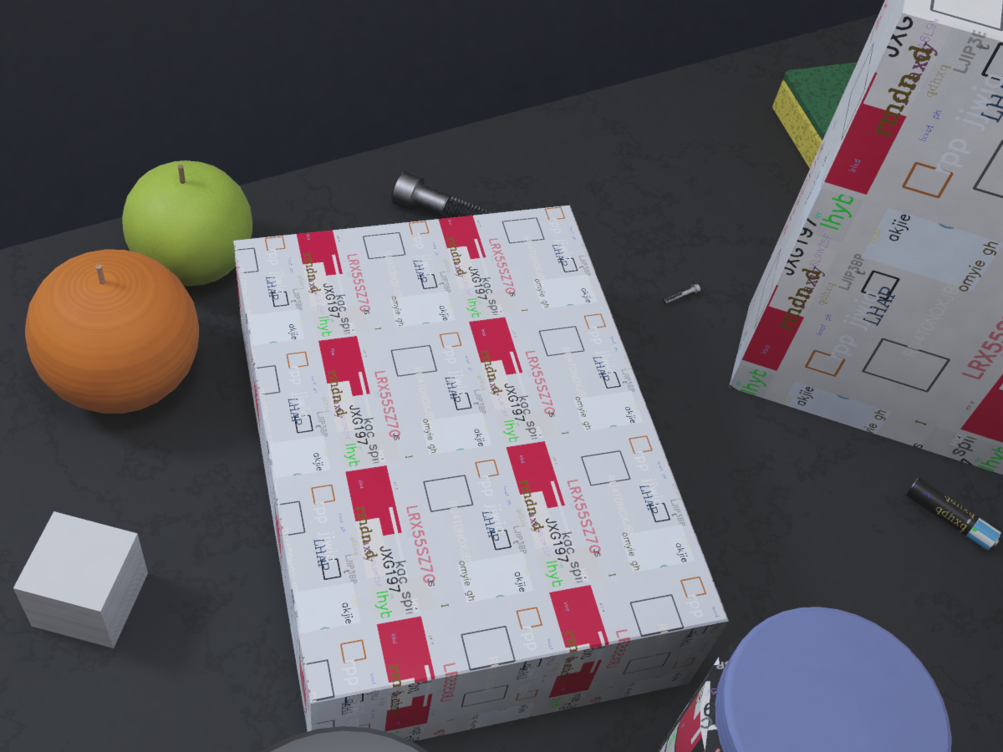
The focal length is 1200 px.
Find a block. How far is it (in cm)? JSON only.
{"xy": [82, 579], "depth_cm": 46.4}
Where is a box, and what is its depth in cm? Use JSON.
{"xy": [464, 477], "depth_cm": 47.7}
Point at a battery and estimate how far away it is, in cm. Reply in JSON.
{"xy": [954, 514], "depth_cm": 56.0}
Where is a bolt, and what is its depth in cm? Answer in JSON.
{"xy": [429, 198], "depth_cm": 63.3}
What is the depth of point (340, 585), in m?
0.443
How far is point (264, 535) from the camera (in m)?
0.523
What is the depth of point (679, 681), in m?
0.498
